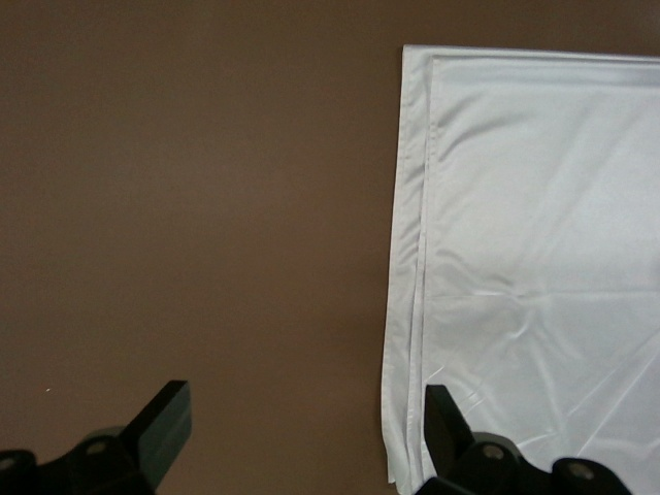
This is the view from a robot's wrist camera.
The surface at column 514, row 182 is how far from the camera? 60.2 cm.
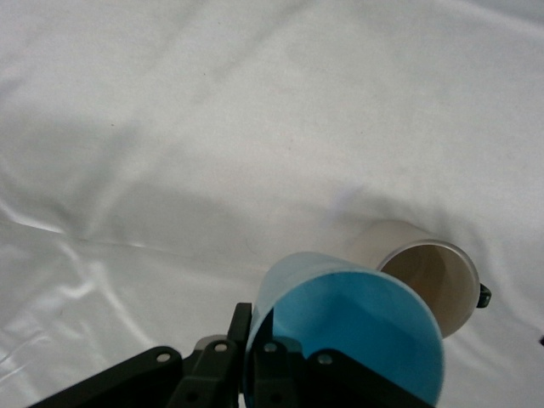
The surface at column 51, row 33 is how far from the camera? 30.2 cm.
